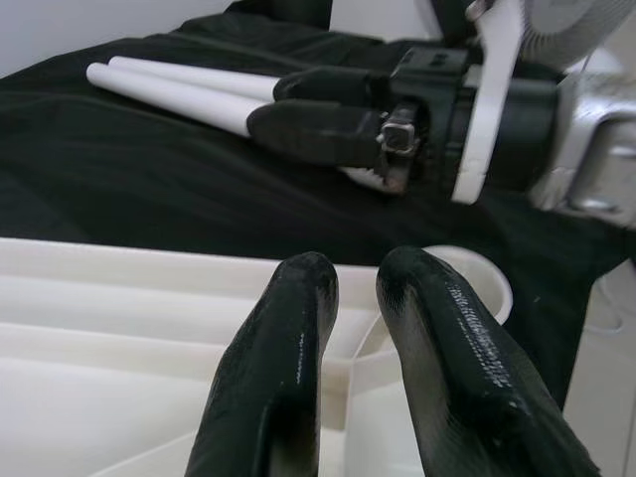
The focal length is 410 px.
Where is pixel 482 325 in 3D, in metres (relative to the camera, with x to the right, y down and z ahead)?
(0.026, 0.014, 0.065)

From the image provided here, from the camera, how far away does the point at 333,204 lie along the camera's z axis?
277mm

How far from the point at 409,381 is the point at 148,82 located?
15.56 inches

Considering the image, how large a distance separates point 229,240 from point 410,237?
4.41 inches

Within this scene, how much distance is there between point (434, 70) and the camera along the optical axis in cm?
16.1

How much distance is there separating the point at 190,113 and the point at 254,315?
0.333m

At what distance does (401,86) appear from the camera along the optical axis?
16.4 cm

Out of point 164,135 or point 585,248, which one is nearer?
point 585,248

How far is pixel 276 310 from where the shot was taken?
69 millimetres

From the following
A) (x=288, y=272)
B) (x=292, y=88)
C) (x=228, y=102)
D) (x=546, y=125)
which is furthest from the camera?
(x=228, y=102)

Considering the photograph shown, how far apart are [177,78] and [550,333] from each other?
14.44 inches

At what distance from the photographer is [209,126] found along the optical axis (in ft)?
1.181

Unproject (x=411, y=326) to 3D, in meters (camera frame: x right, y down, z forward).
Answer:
(0.016, 0.016, 0.074)

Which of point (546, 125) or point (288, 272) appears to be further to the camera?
point (546, 125)

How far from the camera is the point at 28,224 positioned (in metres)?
0.263

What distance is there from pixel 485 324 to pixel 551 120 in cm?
12.2

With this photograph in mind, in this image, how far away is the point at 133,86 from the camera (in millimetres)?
386

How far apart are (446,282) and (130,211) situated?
24.9cm

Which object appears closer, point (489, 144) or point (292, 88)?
point (489, 144)

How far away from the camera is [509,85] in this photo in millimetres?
156

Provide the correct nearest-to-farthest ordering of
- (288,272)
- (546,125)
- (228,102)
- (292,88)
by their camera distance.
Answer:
(288,272) → (546,125) → (292,88) → (228,102)

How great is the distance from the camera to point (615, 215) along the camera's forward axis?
6.21 inches

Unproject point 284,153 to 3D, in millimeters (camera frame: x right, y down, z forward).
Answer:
(-18, -41, 200)
